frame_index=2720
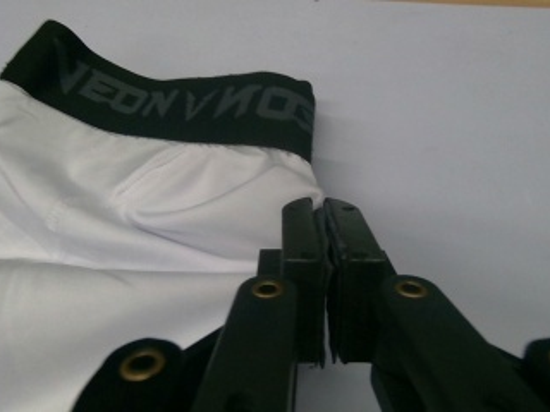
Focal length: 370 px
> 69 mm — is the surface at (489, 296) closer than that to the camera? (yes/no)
No
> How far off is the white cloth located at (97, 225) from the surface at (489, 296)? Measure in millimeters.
153 mm
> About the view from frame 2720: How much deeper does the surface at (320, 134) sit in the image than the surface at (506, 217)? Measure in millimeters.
35 mm
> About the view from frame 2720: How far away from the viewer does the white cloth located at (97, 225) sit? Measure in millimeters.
152 mm
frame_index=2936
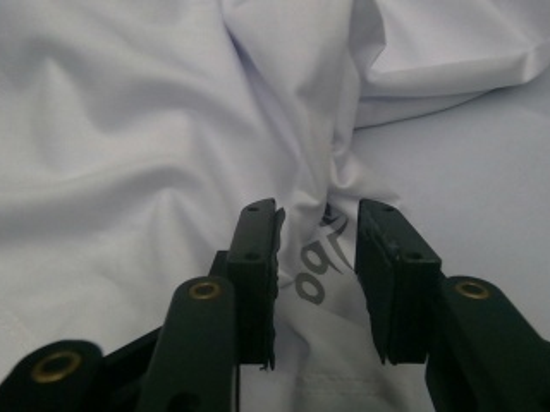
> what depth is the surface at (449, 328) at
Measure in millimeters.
61 mm
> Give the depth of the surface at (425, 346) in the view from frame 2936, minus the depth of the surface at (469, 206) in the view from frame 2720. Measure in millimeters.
-79 mm
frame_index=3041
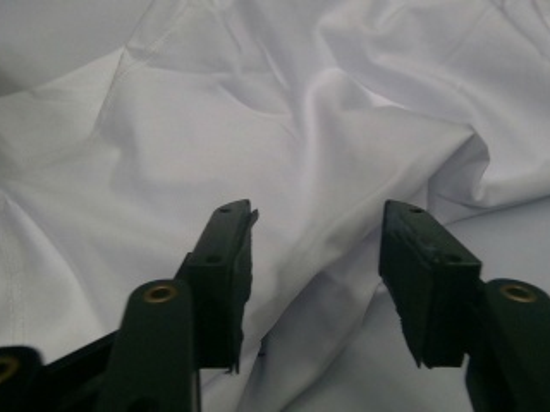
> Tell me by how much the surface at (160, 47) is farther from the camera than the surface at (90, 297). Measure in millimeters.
66 mm
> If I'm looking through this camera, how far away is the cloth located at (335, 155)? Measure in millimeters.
155 mm
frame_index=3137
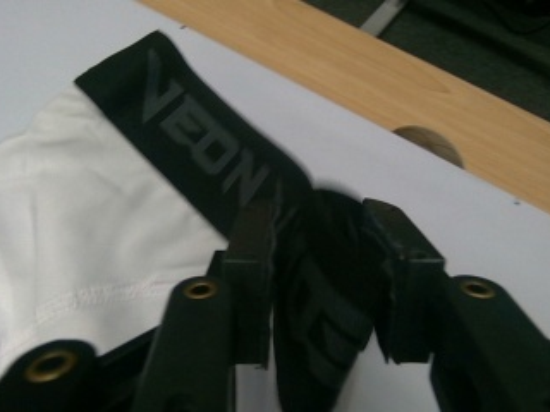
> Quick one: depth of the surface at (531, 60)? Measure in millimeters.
1400 mm
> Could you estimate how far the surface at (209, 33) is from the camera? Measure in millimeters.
239 mm
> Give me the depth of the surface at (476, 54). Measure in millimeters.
1373 mm
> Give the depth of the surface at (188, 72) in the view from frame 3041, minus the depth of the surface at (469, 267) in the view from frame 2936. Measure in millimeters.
69 mm
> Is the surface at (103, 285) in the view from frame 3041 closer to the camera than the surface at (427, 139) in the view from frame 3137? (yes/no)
Yes
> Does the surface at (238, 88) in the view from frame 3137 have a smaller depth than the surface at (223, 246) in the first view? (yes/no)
No
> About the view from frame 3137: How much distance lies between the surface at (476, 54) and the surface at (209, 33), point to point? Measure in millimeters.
1463 mm
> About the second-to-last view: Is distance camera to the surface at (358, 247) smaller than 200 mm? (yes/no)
Yes
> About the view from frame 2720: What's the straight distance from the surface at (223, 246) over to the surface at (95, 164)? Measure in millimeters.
82 mm
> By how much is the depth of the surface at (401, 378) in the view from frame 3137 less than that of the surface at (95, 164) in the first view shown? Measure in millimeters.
41 mm
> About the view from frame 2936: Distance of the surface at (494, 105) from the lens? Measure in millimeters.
150 mm
